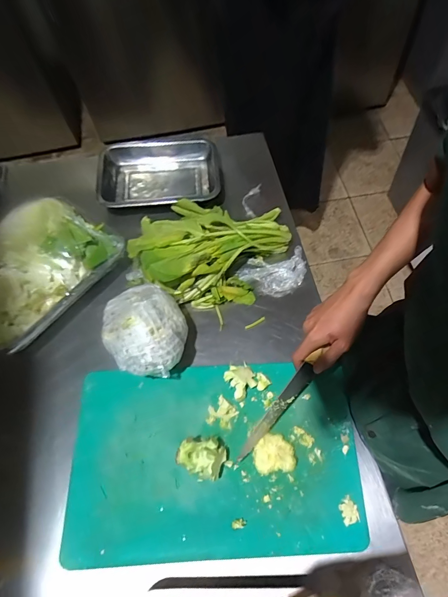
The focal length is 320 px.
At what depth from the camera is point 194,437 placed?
1.624ft

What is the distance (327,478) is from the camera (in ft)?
1.444

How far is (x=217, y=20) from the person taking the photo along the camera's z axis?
3.206 ft

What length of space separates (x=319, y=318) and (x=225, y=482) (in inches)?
11.34

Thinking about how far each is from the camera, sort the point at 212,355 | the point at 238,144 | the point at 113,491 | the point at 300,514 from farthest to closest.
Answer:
the point at 238,144
the point at 212,355
the point at 113,491
the point at 300,514

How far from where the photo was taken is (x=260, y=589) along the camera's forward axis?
0.347m

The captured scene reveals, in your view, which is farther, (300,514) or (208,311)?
(208,311)

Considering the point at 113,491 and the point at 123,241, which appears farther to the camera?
the point at 123,241

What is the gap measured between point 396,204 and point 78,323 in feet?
5.421

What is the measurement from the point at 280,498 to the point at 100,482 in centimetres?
27.4

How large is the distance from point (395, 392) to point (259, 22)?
1064 millimetres

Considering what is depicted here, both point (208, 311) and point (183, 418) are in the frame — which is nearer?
point (183, 418)

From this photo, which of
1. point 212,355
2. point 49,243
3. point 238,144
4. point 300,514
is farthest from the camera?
point 238,144

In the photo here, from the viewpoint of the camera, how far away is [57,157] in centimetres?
210.0

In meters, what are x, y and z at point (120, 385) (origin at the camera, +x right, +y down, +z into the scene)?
(-0.169, 0.158, 0.553)

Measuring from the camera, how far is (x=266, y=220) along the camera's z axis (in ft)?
2.306

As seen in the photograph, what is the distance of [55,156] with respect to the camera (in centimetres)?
209.7

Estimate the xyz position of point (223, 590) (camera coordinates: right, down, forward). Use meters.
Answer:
(-0.001, 0.380, 0.350)

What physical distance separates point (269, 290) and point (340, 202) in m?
1.418

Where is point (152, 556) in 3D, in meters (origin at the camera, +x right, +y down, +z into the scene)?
(-0.101, 0.372, 0.409)

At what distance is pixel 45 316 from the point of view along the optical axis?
60.1 cm

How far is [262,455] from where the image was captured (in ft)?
1.469

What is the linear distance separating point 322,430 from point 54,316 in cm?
50.0
